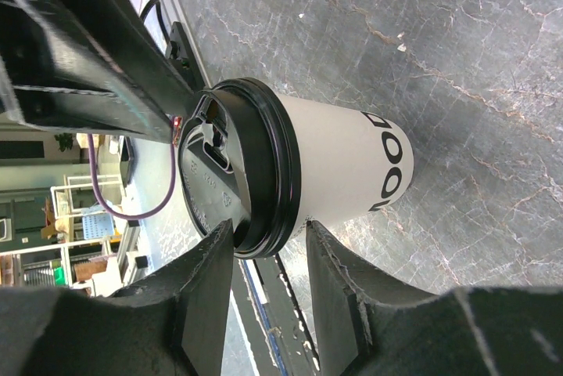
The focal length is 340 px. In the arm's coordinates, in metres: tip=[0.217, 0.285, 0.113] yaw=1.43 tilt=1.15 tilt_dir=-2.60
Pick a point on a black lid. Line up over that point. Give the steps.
Black lid: at (242, 184)
Spot straight below the gripper: (270, 227)
Error right in the picture ~ 0.003 m
Error up in the picture ~ 0.021 m
Picture right, in the arm's axes = (cos(yaw), sin(yaw)) = (cos(1.43), sin(1.43)) = (0.140, 0.990)
Picture up, in the arm's axes = (-sin(yaw), cos(yaw)) = (-0.990, 0.140)
Move = error right * picture right + error up * picture up = 0.003 * (0.140, 0.990) + 0.021 * (-0.990, 0.140) = (-0.020, 0.006) m
Target = tip + move = (0.217, 0.285) + (-0.020, 0.006) = (0.197, 0.291) m
Length of the move = sqrt((-0.020)**2 + 0.006**2) = 0.021 m
Lined up before the move (within 0.02 m)? 0.021 >= 0.02, so no
